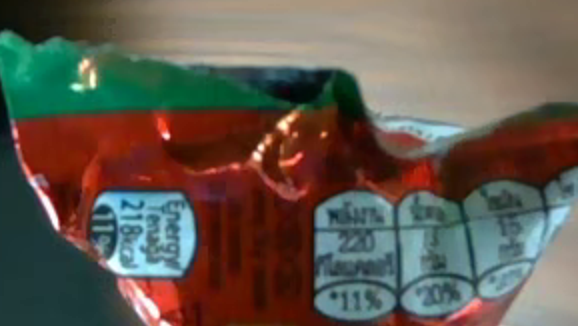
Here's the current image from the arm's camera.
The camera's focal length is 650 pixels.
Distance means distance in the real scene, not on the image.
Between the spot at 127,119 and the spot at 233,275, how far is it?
0.7 inches
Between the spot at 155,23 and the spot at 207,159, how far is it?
7.2 inches
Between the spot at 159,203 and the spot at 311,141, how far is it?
0.6 inches
